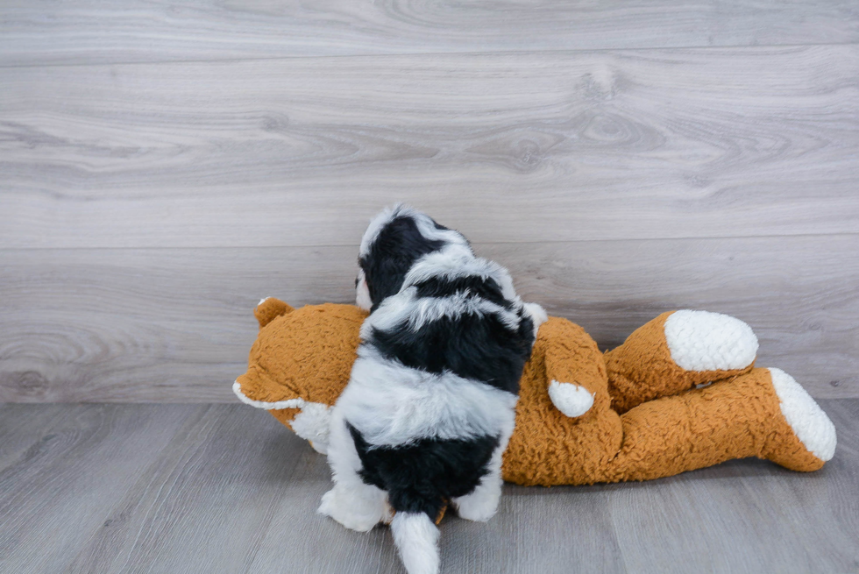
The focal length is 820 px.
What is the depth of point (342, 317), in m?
0.767
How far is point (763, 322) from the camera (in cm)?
85.1
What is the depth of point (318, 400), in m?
0.736
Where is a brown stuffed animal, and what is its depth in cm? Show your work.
Position in the image: (575, 394)
Endpoints: (251, 364), (829, 421)
Span in pixels = √((829 − 251)² + (421 − 364)²) = 581 px
Actual span ≈ 52.0 cm
Depth = focal length × actual span / span in pixels = 820 × 52.0 / 581 = 73.4 cm
